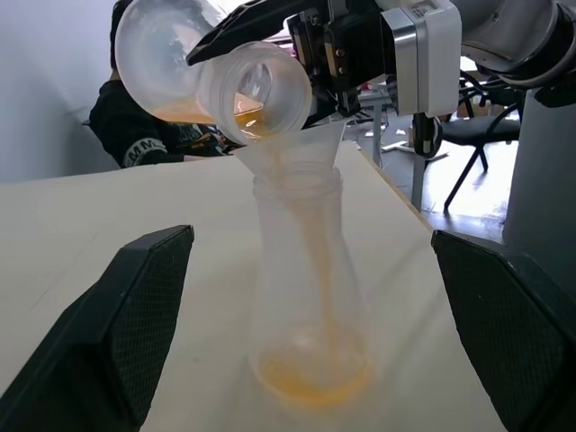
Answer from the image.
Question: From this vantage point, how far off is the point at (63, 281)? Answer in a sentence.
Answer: In this image, the depth of the point at (63, 281) is roughly 37.5 centimetres.

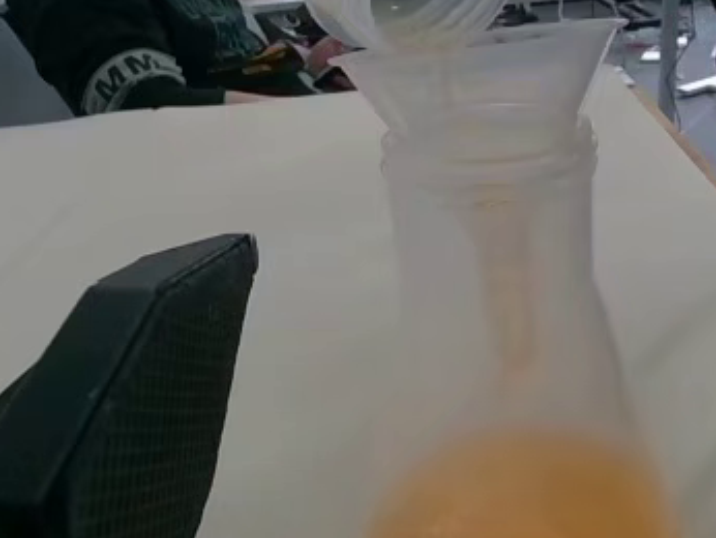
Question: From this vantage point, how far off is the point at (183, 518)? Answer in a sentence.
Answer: In this image, the depth of the point at (183, 518) is roughly 8.0 centimetres.

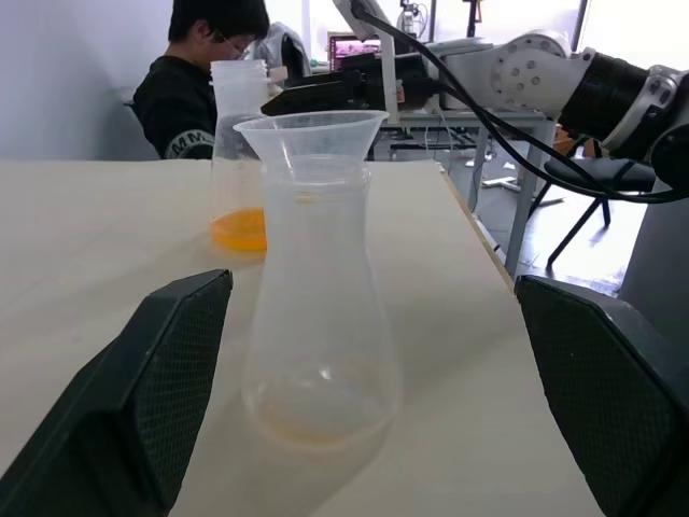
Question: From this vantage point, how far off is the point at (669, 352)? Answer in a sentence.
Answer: In this image, the depth of the point at (669, 352) is roughly 6.3 centimetres.

